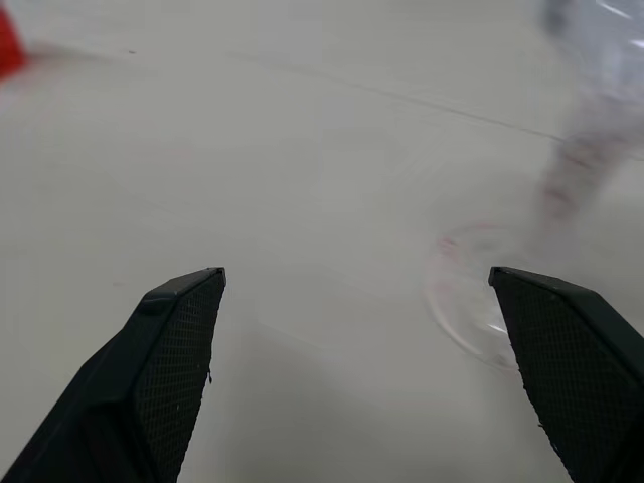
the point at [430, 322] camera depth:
6.2 inches.
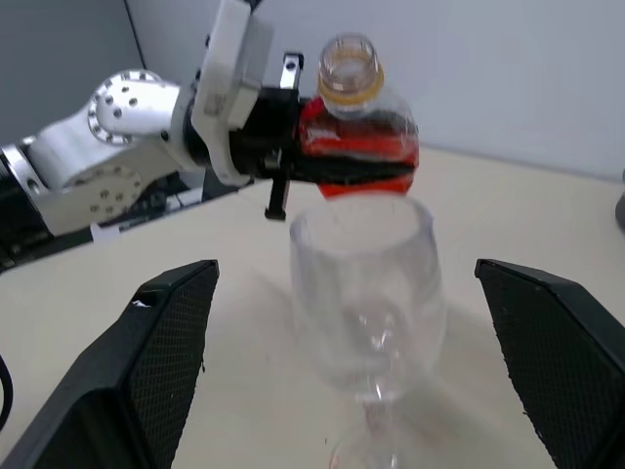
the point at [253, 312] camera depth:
15.8 inches.
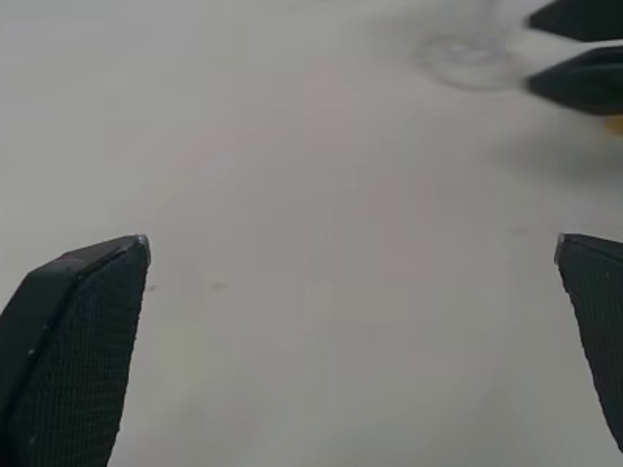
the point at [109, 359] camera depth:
3.3 inches.
